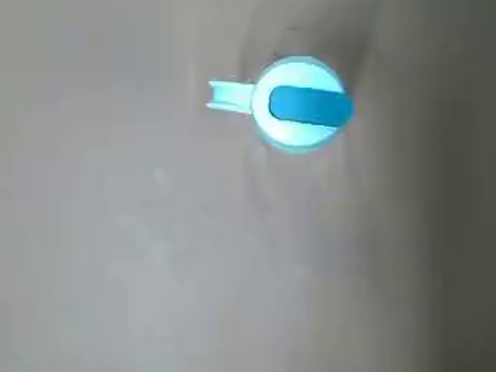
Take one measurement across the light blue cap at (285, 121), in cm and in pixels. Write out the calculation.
Actual size ≈ 5.6 cm
Opposite edges: (268, 68), (295, 150)
Apparent size = √((295 - 268)² + (150 - 68)²) = 86 px
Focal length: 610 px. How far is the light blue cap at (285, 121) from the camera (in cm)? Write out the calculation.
Distance from the camera = focal length · actual size / apparent size = 610 · 5.6 / 86 = 39.7 cm
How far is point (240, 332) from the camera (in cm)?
62.3
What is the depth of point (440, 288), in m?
0.608
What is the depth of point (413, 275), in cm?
60.7
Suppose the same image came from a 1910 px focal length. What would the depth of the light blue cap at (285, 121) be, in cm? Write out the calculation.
Distance from the camera = focal length · actual size / apparent size = 1910 · 5.6 / 86 = 124.4 cm
